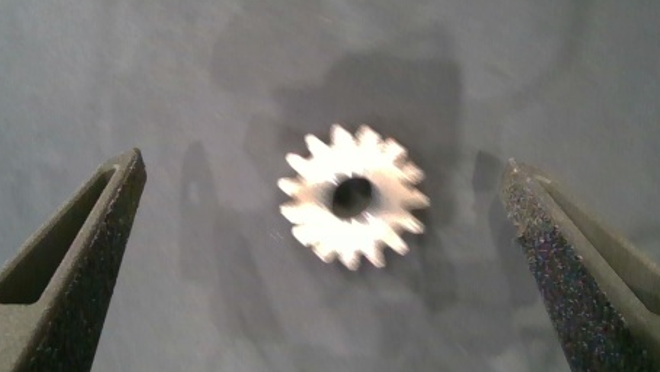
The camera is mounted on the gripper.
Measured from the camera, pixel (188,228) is 17.5 centimeters away.
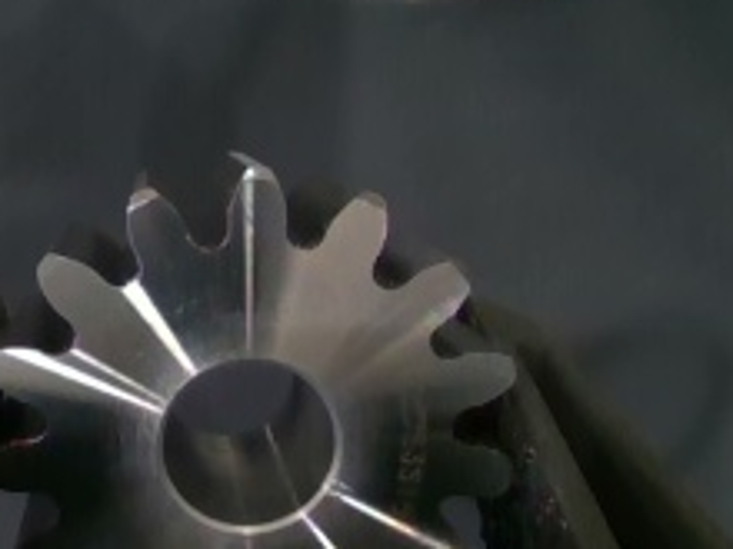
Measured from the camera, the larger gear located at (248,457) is 10.7 centimeters away.
